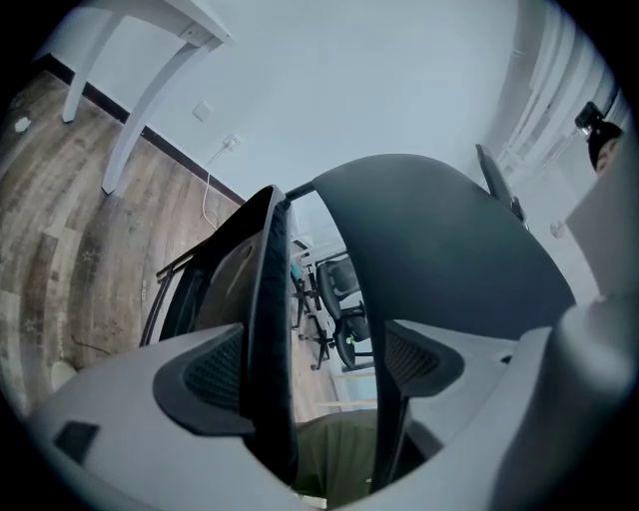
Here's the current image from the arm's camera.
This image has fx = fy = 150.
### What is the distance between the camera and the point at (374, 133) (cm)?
89.6

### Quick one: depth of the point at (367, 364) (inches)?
76.6

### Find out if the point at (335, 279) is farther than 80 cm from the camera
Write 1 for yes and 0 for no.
1

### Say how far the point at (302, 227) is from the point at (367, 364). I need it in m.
2.252

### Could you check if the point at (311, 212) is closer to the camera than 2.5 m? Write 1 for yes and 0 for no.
1

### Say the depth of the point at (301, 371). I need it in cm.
127.3

